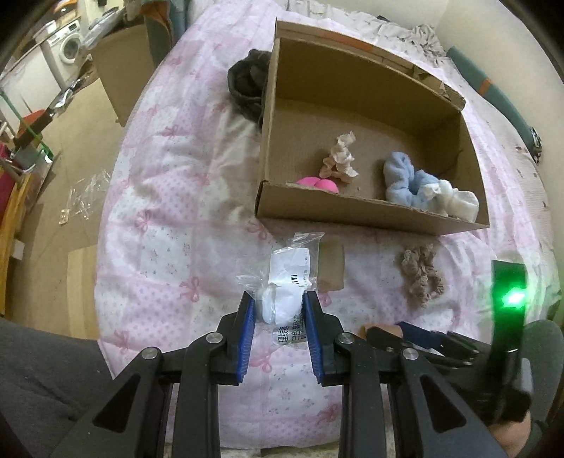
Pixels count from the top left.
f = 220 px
[INFO] camera-to-cardboard box at (352, 211) distance: 17.6 cm
[INFO] the beige scrunchie at (339, 156) vs the dark cloth at (246, 84) farther: the dark cloth
[INFO] camera-nearest of the brown cardboard scrap at (331, 264) and pixel (226, 318): pixel (226, 318)
[INFO] pixel (450, 201) depth: 19.5 cm
